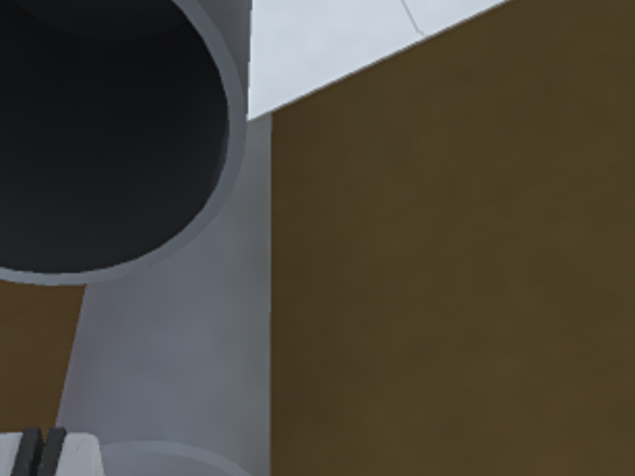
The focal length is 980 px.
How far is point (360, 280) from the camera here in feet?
1.92

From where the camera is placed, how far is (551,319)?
495mm

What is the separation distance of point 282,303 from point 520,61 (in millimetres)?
234

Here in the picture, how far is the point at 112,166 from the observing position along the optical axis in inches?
8.71

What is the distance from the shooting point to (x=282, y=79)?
0.28 m

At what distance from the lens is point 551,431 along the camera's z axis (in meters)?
0.45

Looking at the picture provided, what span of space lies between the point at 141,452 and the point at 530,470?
0.18 meters

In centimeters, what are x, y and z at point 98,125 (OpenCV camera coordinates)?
(-5.3, -2.7, 23.5)

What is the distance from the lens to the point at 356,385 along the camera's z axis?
0.53 meters

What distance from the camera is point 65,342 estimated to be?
27.21 inches

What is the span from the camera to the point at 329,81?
0.931 ft

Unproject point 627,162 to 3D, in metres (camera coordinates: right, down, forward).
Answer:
(0.172, -0.042, 0.550)

